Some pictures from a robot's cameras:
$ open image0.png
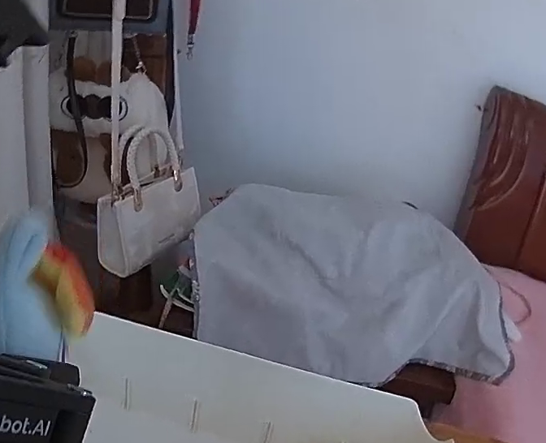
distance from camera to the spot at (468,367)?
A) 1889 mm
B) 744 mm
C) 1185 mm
B) 744 mm
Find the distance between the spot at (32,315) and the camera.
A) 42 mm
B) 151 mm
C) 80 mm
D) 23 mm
B) 151 mm
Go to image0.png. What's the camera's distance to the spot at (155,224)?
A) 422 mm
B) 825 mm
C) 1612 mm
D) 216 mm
B) 825 mm
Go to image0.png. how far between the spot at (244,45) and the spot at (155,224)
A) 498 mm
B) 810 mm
A) 498 mm
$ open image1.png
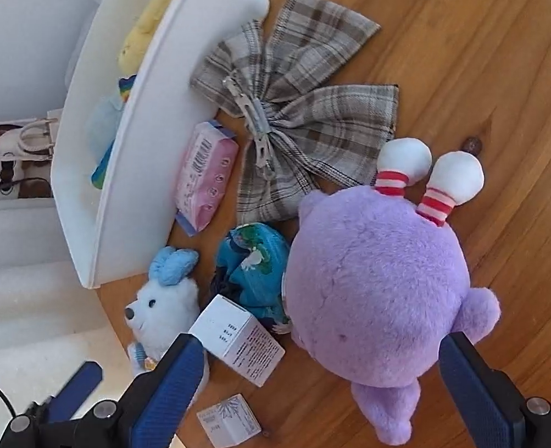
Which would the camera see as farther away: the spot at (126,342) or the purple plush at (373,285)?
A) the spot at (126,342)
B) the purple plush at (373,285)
A) the spot at (126,342)
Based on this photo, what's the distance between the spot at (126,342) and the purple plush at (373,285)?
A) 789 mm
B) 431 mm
B) 431 mm
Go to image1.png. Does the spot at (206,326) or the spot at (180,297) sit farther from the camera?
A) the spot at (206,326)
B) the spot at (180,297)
B) the spot at (180,297)
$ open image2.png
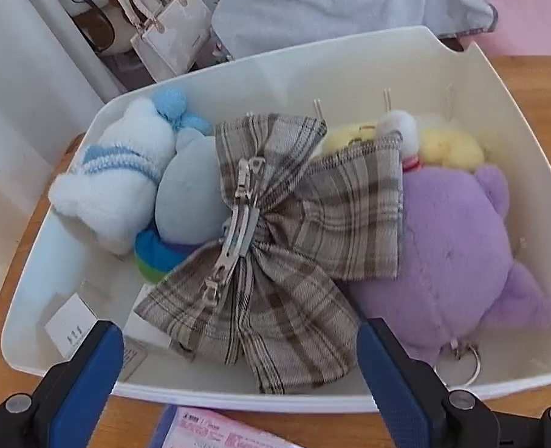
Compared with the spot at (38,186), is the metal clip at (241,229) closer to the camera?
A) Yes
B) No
A) Yes
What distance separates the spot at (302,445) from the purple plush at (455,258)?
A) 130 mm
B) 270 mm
A) 130 mm
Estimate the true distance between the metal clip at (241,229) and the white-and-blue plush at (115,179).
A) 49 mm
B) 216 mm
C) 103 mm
C) 103 mm
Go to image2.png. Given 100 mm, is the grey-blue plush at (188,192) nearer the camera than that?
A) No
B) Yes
A) No
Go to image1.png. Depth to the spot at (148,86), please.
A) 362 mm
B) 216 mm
B) 216 mm
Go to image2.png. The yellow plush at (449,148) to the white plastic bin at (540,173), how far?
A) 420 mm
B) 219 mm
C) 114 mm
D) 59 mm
D) 59 mm
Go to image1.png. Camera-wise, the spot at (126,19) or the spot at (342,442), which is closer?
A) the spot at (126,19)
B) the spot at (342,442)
B) the spot at (342,442)
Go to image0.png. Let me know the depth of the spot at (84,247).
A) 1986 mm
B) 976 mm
B) 976 mm
